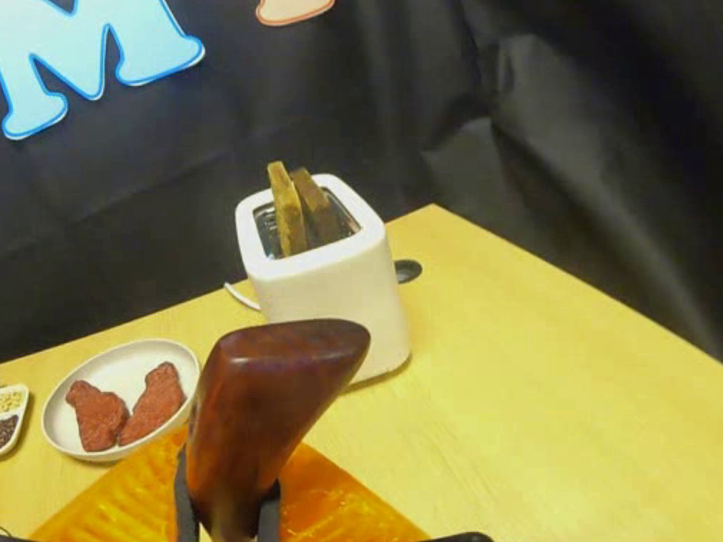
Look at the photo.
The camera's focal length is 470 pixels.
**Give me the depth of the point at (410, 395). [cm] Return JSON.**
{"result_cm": 40.9}

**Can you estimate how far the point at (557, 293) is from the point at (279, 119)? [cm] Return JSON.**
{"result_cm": 57.0}

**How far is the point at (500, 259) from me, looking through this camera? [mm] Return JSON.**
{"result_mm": 584}

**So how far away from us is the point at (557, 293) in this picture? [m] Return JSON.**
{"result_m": 0.492}

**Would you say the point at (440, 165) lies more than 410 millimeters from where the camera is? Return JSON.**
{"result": true}

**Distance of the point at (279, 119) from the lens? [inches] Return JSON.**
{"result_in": 30.1}

